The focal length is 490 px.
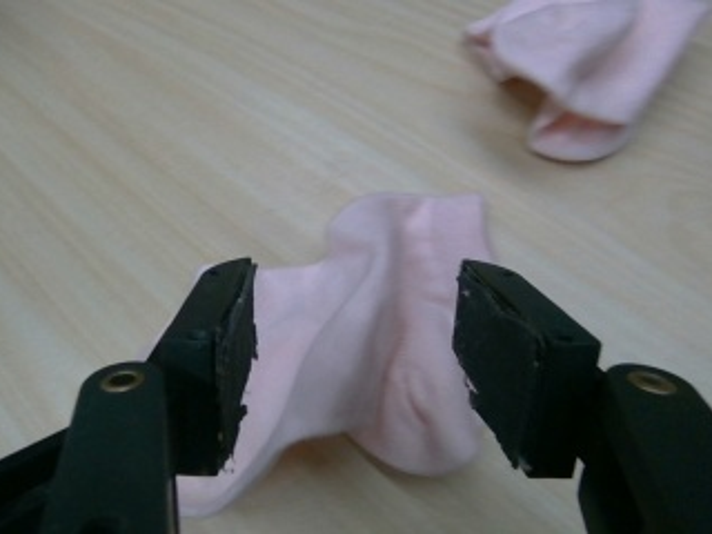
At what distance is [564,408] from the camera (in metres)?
0.075

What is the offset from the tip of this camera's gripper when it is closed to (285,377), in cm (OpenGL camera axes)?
(-2.1, -2.9, -4.2)

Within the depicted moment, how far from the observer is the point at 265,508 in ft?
0.473

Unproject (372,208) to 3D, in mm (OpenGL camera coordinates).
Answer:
(6, 22, -183)

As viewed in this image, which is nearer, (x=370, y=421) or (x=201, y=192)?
(x=370, y=421)

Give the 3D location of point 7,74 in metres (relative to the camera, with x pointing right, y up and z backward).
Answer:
(-0.183, 0.102, -0.237)

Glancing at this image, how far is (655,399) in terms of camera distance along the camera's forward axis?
0.067 m

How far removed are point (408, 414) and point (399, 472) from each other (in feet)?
0.057

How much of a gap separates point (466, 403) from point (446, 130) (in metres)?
0.110

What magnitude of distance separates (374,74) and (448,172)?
0.062 metres

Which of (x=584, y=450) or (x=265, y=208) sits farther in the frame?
(x=265, y=208)

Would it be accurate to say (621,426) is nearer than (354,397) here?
Yes

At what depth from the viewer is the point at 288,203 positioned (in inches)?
7.53

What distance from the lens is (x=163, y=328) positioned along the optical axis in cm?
16.8

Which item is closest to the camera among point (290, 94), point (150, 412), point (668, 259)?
point (150, 412)

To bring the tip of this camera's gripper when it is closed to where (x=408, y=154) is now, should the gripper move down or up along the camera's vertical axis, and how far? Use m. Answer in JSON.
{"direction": "up", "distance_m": 0.052}

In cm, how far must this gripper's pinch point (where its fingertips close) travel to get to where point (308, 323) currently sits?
5.5

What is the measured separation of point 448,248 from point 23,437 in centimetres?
16.3

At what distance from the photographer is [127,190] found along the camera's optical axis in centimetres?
19.9

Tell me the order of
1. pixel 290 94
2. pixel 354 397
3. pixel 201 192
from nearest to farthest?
pixel 354 397 < pixel 201 192 < pixel 290 94

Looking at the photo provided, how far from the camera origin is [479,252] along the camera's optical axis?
0.177 metres

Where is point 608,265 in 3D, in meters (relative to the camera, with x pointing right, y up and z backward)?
(0.086, 0.000, -0.173)

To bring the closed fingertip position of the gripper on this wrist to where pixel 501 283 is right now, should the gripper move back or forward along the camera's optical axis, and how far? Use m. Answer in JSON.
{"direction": "back", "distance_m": 0.021}

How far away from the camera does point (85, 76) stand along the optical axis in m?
0.232

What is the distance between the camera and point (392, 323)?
0.533 ft

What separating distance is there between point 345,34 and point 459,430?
184 mm

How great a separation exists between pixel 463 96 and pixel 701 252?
4.11 inches
